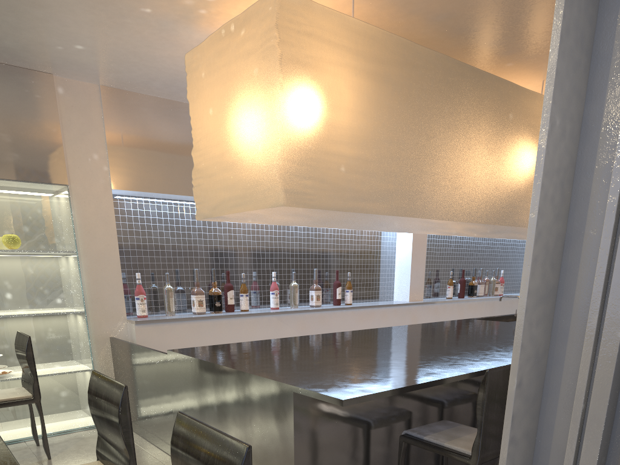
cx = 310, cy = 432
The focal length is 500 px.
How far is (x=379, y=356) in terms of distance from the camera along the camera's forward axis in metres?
1.42

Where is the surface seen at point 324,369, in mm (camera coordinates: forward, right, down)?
(1240, 35, -157)

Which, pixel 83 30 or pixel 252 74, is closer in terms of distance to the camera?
pixel 252 74

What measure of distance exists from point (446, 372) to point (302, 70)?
2.46 feet

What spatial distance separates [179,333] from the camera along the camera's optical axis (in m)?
2.07

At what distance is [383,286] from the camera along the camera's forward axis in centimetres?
302

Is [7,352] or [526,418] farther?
[7,352]

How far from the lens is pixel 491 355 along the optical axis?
143 centimetres

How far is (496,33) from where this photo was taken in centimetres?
138

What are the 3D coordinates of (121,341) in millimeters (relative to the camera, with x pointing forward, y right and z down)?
(1876, -710, -343)

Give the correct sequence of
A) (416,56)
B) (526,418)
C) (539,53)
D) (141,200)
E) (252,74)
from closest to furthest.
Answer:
(526,418)
(252,74)
(416,56)
(539,53)
(141,200)

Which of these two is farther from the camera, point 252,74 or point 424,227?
point 424,227

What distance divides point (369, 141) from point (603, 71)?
0.84m

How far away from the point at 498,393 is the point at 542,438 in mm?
409

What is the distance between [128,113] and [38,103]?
30 cm

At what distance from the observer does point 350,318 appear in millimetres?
2636

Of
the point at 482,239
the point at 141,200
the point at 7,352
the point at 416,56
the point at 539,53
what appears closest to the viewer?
the point at 416,56

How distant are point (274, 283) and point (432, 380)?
59.5 inches

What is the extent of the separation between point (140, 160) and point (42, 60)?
41 cm

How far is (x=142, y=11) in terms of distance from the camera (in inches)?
49.4

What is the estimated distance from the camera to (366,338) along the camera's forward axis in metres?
1.79

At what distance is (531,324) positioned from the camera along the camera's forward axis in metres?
0.59

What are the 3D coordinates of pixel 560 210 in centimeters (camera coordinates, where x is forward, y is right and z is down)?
(57, 29, -25)
